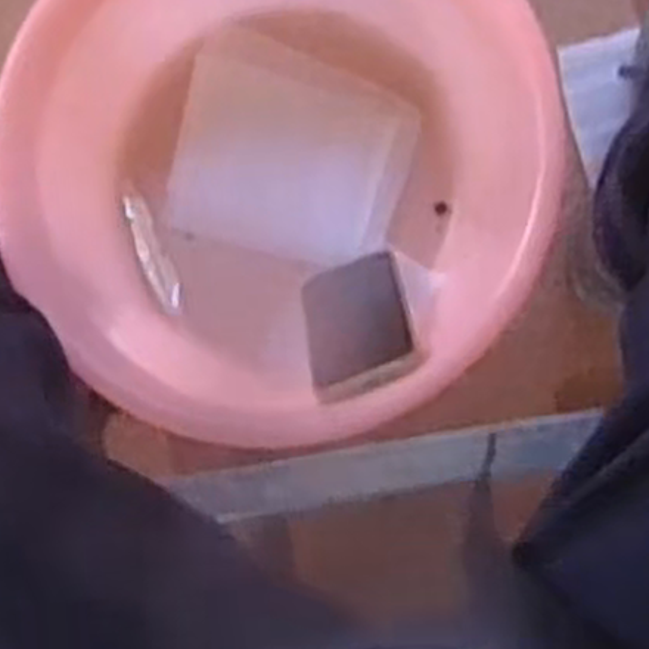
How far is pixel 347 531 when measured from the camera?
34.78 inches

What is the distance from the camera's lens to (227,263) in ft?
2.941

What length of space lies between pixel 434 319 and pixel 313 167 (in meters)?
0.166

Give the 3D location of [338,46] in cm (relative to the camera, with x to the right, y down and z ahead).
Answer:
(0.8, -20.5, 90.3)

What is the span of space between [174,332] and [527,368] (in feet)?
0.859

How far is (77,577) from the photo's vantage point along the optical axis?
0.495 m

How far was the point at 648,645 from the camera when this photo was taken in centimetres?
45.3

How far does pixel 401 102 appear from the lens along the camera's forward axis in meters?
0.894

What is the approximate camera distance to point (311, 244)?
879 millimetres

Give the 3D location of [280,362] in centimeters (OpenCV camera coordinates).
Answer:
(-3.4, 2.9, 88.2)

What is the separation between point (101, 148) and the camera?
0.859 metres

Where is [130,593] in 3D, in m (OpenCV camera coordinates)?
(-0.087, 0.120, 0.510)

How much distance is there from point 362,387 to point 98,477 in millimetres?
277

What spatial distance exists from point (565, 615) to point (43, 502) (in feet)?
0.733

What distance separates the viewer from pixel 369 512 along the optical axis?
2.895ft

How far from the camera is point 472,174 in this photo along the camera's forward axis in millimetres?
852

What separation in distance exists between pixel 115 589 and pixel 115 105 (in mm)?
457
